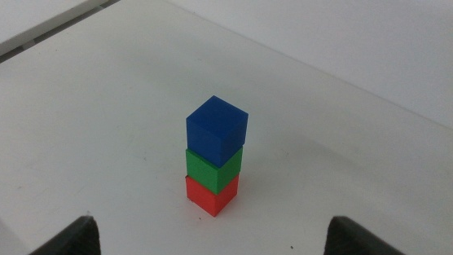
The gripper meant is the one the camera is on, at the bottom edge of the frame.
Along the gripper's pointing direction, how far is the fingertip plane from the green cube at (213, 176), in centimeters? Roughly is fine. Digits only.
29
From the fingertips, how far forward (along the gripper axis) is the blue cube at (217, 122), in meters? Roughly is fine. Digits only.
0.27
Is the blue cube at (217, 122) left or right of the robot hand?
right
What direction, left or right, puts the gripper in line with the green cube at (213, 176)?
right
